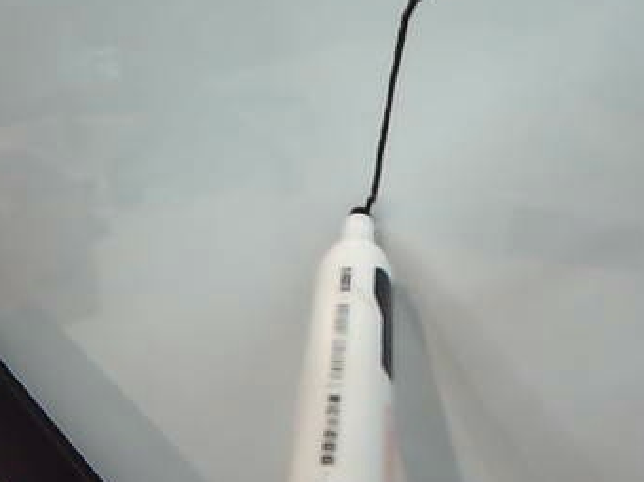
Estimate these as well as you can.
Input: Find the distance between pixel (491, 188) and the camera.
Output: 6.4 inches
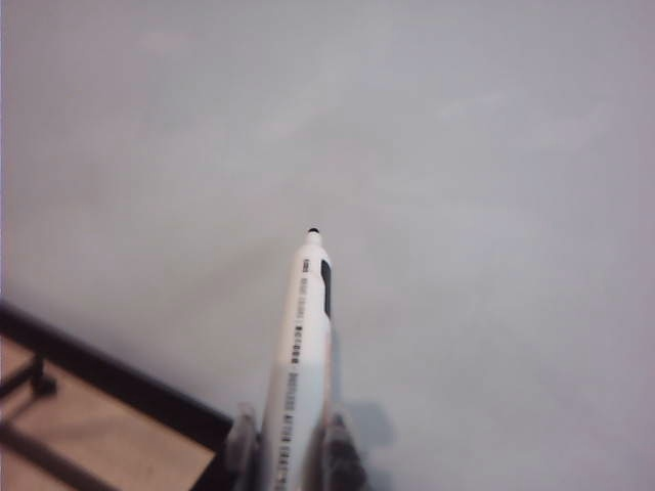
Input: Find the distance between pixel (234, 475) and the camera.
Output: 2.9 inches
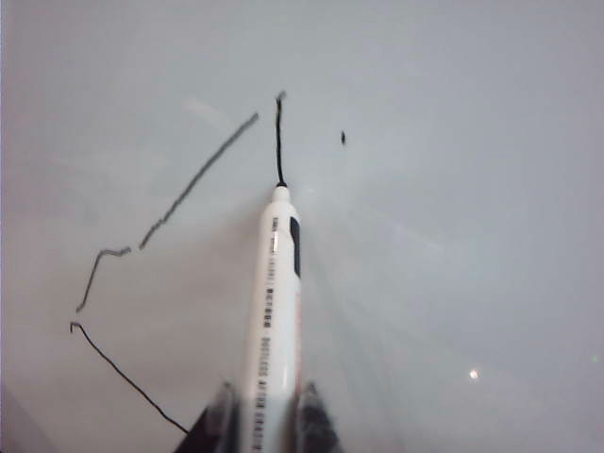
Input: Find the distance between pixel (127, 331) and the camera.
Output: 10.2 inches
